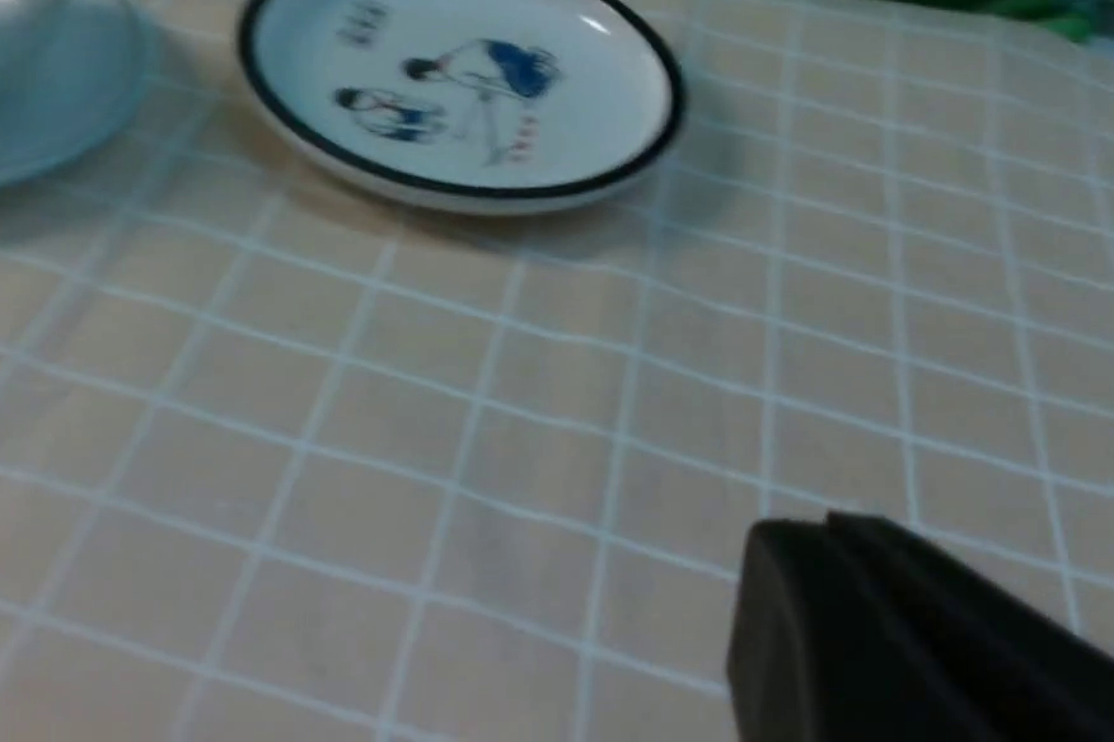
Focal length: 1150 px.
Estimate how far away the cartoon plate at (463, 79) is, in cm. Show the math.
True span ≈ 18.3 cm
Edge pixels: (238, 34), (678, 122)
Span in pixels = √((678 − 238)² + (122 − 34)²) = 449 px
Distance = focal length × true span ÷ span in pixels = 1150 × 18.3 ÷ 449 = 46.9 cm
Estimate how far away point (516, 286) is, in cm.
42.2
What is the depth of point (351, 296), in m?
0.406
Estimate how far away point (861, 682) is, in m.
0.087
